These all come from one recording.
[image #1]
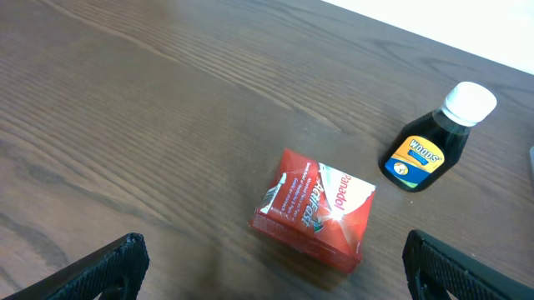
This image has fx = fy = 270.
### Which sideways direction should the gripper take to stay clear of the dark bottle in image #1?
Left.

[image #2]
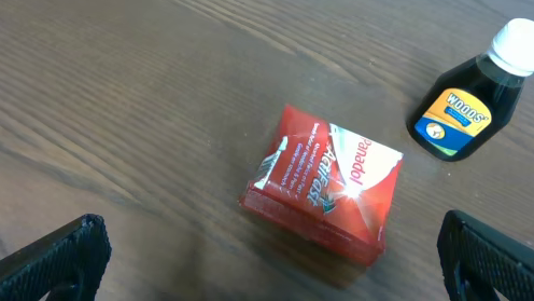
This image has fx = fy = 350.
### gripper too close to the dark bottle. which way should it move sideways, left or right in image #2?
Left.

